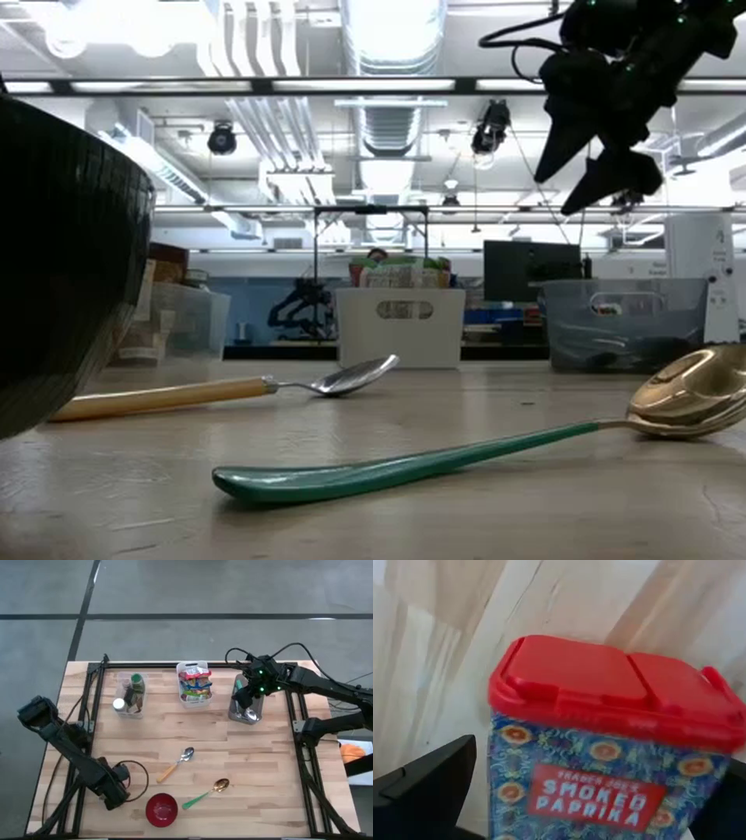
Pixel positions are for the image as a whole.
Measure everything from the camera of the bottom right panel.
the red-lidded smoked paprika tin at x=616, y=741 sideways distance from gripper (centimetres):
right by 0.8
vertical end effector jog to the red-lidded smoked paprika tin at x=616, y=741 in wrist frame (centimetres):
up by 2.5
